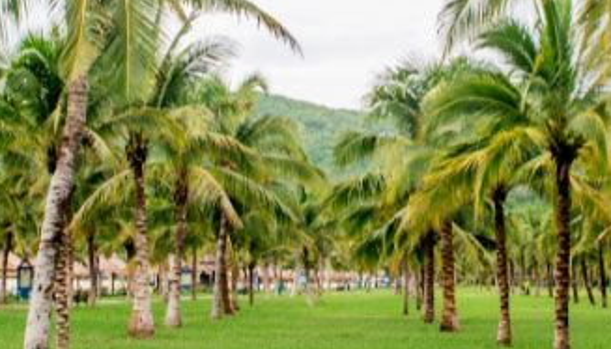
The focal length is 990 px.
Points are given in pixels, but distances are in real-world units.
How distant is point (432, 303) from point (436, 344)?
1126 centimetres

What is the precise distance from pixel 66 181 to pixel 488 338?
1520 cm

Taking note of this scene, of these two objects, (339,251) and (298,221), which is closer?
(298,221)

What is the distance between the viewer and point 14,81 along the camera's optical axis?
22.5m

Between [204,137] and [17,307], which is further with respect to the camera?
[17,307]

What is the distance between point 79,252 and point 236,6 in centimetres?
5410

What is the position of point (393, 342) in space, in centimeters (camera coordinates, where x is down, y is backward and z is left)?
(409, -2435, -215)

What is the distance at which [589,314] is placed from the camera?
42.1 metres

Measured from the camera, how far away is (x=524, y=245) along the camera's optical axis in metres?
76.2

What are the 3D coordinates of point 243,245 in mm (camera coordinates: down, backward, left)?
(3333, -47422, 2871)

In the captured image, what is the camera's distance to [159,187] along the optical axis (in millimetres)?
40164

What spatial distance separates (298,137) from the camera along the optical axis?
34.9 metres

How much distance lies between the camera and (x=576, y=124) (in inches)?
648

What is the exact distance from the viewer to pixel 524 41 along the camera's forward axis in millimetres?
18366

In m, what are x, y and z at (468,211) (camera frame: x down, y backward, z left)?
(1.20, -31.82, -5.24)

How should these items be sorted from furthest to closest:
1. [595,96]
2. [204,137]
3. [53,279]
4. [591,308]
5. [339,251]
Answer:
1. [339,251]
2. [591,308]
3. [204,137]
4. [595,96]
5. [53,279]

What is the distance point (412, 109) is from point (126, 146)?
8.07m

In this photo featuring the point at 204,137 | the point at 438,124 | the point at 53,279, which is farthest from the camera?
the point at 204,137

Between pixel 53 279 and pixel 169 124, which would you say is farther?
pixel 169 124

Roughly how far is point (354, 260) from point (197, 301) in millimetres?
20690

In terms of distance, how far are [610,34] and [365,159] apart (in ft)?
60.8

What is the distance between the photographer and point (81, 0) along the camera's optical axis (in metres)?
9.94

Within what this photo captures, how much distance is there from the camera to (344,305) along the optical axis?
191 feet
